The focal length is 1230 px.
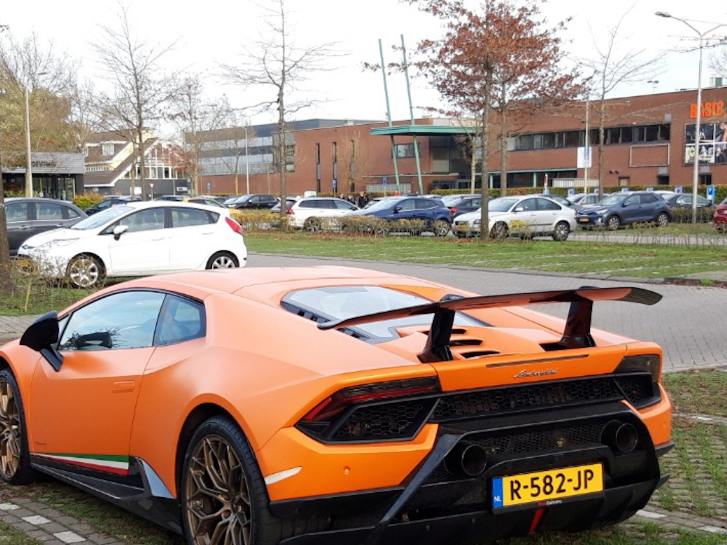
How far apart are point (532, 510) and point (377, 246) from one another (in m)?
31.6

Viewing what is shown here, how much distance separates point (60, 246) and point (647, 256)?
14.2 metres

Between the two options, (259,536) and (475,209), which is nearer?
(259,536)

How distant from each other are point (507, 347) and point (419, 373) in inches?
23.5

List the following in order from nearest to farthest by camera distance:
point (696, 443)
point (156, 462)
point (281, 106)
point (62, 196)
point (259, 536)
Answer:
point (259, 536), point (156, 462), point (696, 443), point (281, 106), point (62, 196)

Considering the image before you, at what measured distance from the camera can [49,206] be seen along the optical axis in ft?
96.4

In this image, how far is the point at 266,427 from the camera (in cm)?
462

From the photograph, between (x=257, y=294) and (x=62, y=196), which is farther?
(x=62, y=196)

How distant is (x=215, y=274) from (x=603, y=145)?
67152mm

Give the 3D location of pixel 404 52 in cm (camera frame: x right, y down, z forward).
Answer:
(213, -1141, 6555)

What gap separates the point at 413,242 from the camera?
38335 millimetres

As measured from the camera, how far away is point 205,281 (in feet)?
19.7

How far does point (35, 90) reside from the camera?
254ft

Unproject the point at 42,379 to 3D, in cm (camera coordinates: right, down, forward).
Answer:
(-175, 58, 663)

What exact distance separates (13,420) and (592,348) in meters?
3.63

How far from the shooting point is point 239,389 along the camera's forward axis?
4873mm

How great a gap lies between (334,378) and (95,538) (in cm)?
206

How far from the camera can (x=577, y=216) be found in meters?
44.5

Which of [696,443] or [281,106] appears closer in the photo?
[696,443]

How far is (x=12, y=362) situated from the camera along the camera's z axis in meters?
7.09

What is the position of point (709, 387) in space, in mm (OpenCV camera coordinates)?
(2921, 978, 10373)

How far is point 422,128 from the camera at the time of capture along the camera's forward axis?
68823mm

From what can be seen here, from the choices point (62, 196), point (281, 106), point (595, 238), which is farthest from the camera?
point (62, 196)
